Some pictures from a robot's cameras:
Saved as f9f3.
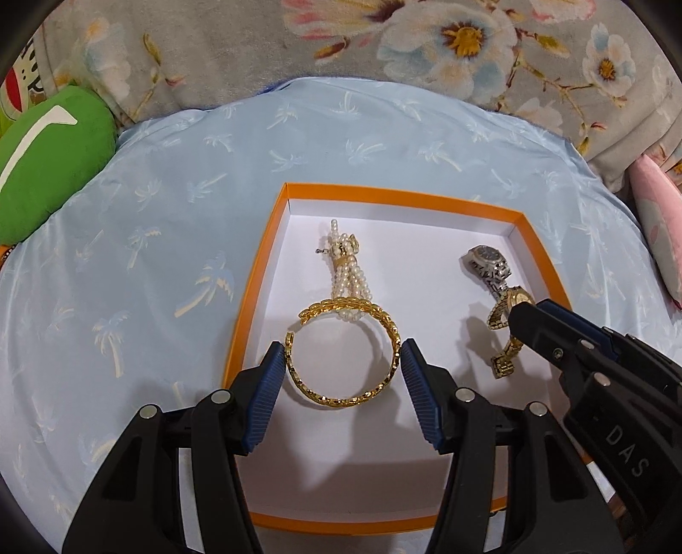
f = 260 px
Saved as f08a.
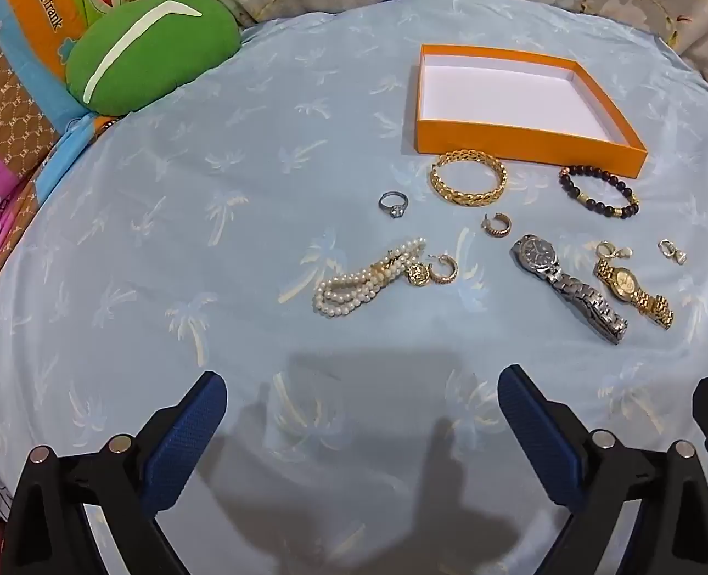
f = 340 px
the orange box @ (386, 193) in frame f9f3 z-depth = 18.7 centimeters.
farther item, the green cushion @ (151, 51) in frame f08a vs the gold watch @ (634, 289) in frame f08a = The green cushion.
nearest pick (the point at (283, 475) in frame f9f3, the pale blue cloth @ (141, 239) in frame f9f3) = The point at (283, 475) in frame f9f3.
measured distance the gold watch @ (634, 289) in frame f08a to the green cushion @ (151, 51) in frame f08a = 73.0 centimeters.
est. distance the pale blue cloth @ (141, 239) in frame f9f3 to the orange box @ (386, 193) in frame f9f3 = 21.6 centimeters.
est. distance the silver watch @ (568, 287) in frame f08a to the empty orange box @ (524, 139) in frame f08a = 12.8 centimeters.
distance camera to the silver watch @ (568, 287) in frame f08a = 16.7 centimeters.
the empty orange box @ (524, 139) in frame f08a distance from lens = 22.0 centimeters.
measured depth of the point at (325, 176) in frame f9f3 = 24.5 centimeters.
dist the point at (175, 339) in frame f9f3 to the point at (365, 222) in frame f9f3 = 16.2 centimeters.
